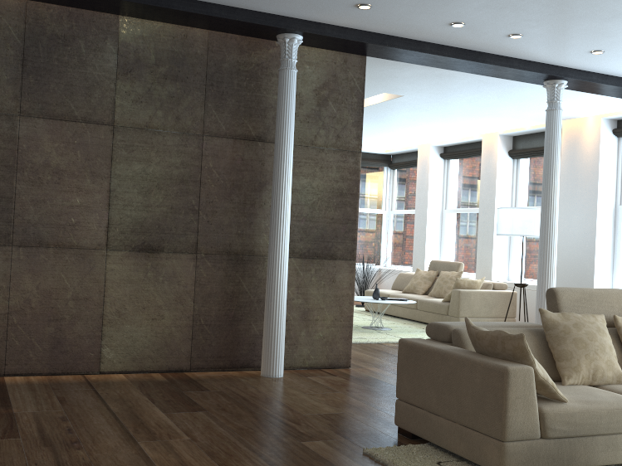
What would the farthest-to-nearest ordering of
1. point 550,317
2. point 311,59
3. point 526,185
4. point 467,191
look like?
point 467,191 → point 526,185 → point 311,59 → point 550,317

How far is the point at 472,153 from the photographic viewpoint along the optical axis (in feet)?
42.0

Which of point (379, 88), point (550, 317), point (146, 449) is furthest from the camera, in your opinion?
point (379, 88)

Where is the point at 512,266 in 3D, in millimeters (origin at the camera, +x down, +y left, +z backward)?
(533, -3198, -11877)

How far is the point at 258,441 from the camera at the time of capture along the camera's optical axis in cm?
421

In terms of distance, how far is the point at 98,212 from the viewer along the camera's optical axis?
5.82 m

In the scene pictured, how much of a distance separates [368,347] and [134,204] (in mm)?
3498

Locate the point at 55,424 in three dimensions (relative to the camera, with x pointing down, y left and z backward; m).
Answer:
(1.13, 1.51, -4.30)

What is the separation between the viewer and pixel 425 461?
13.0 ft

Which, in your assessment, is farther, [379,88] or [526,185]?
[526,185]

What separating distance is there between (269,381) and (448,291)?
563 centimetres

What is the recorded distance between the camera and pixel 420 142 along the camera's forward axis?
13128mm

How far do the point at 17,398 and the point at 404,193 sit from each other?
35.8 feet

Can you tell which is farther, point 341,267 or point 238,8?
point 341,267

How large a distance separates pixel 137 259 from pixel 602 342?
350 cm

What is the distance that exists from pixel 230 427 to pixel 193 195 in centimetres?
230

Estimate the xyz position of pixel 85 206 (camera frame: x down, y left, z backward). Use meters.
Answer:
(-0.21, 1.80, -5.77)

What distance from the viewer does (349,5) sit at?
5.70 meters

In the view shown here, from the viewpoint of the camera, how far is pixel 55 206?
18.6ft

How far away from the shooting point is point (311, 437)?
172 inches

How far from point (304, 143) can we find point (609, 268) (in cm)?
551

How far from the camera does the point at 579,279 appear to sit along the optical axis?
10212mm

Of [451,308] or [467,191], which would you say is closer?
[451,308]
